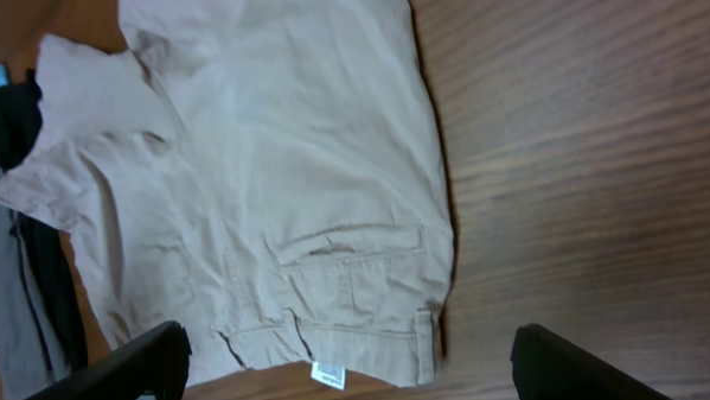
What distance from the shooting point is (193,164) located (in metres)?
0.421

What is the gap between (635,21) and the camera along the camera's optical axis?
22.4cm

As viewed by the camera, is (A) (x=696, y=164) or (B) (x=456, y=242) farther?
(B) (x=456, y=242)

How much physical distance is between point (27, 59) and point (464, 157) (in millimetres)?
676

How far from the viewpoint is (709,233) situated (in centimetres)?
21.8

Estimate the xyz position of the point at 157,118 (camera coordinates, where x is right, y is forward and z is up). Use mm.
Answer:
(-230, 442, 95)

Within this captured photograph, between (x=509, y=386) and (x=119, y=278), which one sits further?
(x=119, y=278)

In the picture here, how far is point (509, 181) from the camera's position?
0.266 meters

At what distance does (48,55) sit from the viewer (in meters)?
0.511

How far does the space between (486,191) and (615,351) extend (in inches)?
5.13

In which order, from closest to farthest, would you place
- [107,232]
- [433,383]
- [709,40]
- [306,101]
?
[709,40]
[433,383]
[306,101]
[107,232]

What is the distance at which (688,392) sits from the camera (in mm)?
231

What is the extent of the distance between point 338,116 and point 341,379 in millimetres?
238

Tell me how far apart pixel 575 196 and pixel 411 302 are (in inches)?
5.44

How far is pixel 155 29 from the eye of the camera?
0.426 m

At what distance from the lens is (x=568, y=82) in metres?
0.243

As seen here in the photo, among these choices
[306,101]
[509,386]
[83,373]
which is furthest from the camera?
[306,101]

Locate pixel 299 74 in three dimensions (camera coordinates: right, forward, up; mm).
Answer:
(-50, 341, 111)

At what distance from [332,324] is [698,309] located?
0.847ft

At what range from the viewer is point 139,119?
1.507 ft

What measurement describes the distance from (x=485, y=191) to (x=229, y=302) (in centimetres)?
29.5

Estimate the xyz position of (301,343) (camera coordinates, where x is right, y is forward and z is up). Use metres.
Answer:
(-0.052, 0.373, -0.140)
